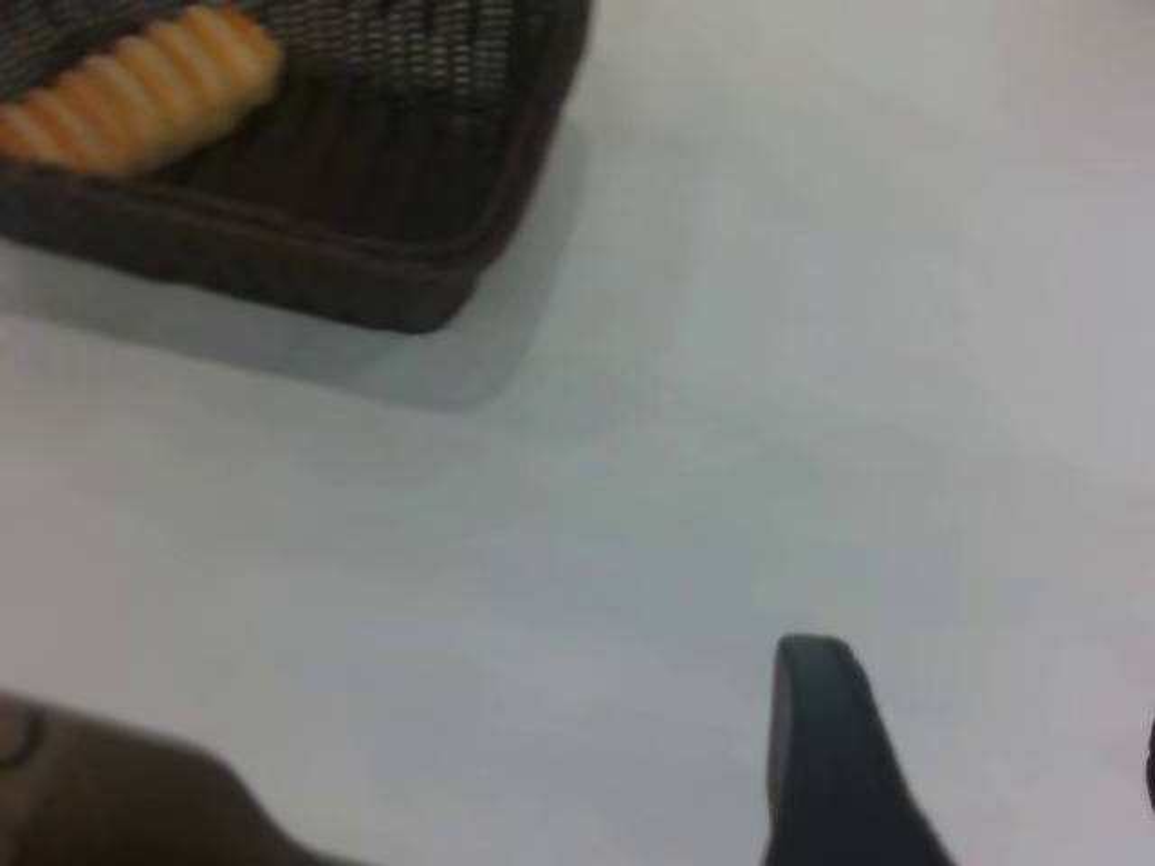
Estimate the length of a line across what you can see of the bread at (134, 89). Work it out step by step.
Physical size ≈ 6.0 cm
Opposite edges: (113, 47), (170, 158)
Apparent size = √((170 - 113)² + (158 - 47)²) = 125 px
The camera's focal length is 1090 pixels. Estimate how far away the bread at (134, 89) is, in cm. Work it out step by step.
Depth = focal length · physical size / apparent size = 1090 · 6.0 / 125 = 52.3 cm
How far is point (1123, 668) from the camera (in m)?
0.45
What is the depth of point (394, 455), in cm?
48.5
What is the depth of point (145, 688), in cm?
42.8
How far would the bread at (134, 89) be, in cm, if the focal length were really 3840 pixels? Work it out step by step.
Depth = focal length · physical size / apparent size = 3840 · 6.0 / 125 = 184.3 cm
